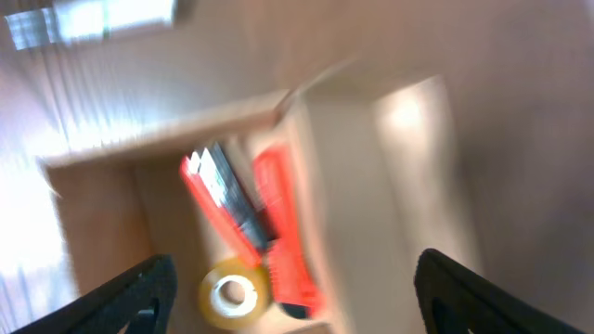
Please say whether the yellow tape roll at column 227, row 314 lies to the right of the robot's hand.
no
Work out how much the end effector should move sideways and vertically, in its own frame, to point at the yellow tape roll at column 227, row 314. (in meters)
left: 0.059 m; down: 0.159 m
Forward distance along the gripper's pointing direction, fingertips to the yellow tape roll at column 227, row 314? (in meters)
0.114 m
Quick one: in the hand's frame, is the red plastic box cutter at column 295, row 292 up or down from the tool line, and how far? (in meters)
down: 0.141 m
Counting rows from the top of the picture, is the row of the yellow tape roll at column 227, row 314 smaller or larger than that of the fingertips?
larger
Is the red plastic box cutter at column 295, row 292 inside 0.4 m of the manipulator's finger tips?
yes
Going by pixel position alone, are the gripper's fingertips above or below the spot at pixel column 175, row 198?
below
